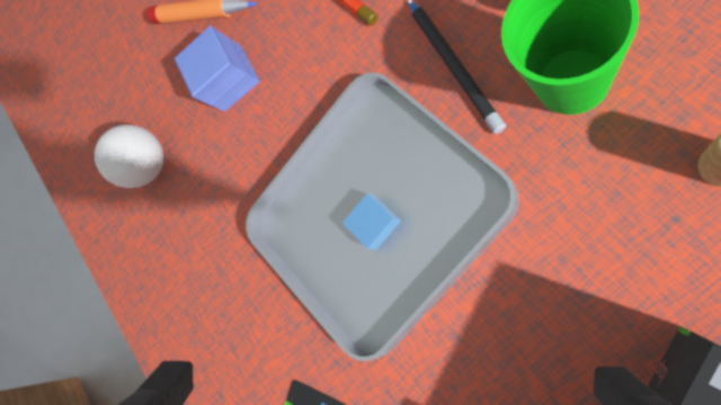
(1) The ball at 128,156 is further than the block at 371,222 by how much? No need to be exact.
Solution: Roughly 7 centimetres.
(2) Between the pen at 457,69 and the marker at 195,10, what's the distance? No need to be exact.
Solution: Roughly 26 centimetres.
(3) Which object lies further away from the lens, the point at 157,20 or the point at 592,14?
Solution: The point at 157,20.
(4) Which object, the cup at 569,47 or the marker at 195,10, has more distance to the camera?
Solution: The marker.
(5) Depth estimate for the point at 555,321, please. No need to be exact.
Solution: Roughly 33 centimetres.
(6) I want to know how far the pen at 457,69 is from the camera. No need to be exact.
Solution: Roughly 37 centimetres.
